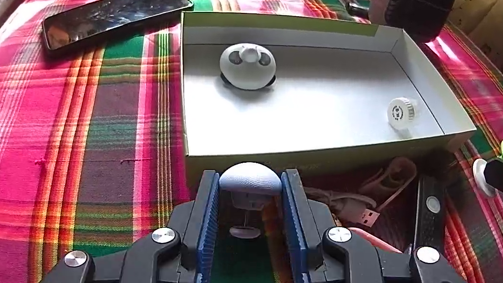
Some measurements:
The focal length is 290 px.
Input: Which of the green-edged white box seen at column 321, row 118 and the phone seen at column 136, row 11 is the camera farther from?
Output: The more distant is the phone.
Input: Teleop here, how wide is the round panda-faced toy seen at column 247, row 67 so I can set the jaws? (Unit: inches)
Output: Close to 1.8 inches.
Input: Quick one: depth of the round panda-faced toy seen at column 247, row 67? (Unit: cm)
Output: Approximately 22.9 centimetres.
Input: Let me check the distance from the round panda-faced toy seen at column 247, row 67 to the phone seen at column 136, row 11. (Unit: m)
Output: Estimated: 0.142 metres.
